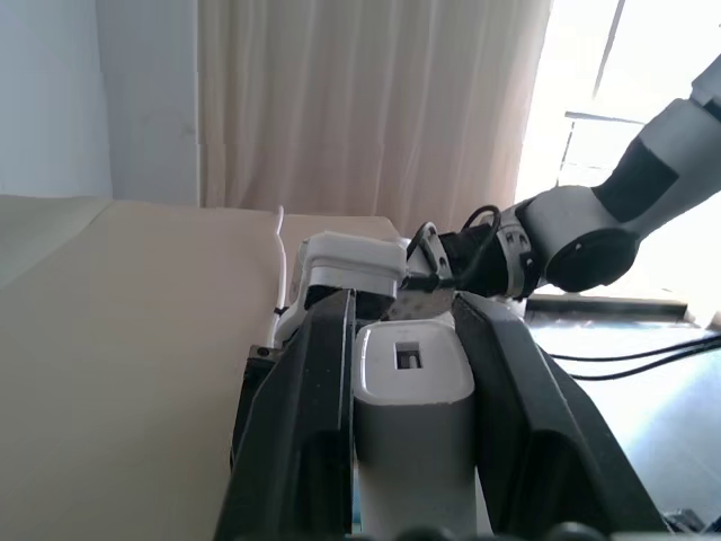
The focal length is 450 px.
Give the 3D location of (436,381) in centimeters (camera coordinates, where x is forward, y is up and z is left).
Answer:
(7.6, -1.9, -1.3)

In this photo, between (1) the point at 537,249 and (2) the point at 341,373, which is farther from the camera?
(1) the point at 537,249

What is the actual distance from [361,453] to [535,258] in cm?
27.5

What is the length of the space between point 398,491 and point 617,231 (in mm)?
286

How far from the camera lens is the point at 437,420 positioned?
7.3 cm

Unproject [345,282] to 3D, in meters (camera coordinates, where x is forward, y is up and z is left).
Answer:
(0.199, -0.004, 0.007)

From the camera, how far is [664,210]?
294 millimetres

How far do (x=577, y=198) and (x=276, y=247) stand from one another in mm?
354

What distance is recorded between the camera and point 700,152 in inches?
10.82

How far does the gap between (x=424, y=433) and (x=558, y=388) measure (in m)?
0.022

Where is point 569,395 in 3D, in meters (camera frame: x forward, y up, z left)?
(0.064, -0.018, -0.030)

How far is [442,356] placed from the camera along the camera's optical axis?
0.270 feet

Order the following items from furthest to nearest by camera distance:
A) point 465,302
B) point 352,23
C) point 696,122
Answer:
point 352,23 → point 696,122 → point 465,302

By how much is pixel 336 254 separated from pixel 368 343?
116 millimetres

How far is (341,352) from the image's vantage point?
2.88 inches

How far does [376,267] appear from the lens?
0.666 feet

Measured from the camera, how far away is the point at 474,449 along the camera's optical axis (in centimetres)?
7.6

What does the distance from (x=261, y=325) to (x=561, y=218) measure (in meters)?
0.254

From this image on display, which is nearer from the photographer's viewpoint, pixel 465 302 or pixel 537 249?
pixel 465 302

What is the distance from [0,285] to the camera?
39.7 cm

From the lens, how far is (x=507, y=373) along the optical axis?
6.7 centimetres

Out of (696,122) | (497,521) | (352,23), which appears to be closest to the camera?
(497,521)

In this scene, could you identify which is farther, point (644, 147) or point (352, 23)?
point (352, 23)
